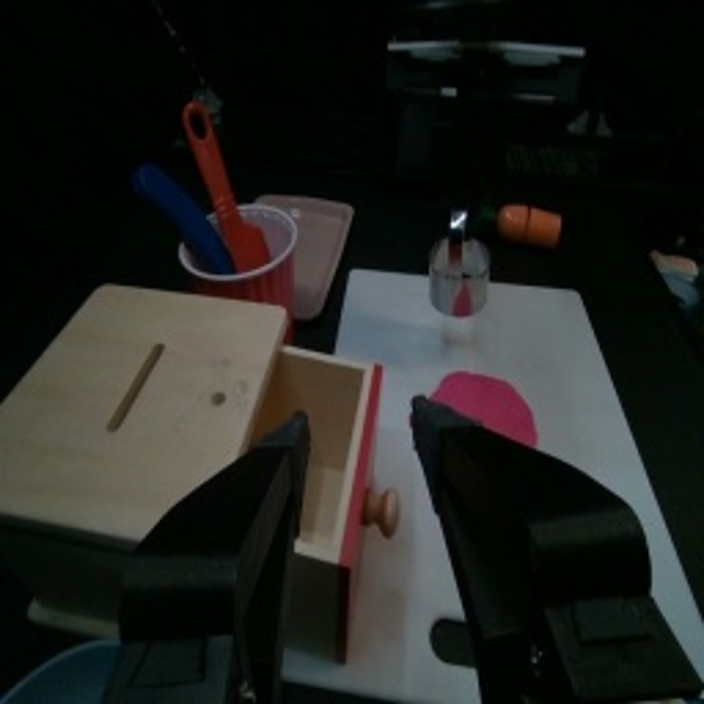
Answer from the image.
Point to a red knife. <204, 160>
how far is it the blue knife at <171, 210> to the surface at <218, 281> 5.3 centimeters
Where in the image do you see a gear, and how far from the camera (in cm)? I don't see the gear anywhere in the frame.
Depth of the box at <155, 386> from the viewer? 25.8 centimeters
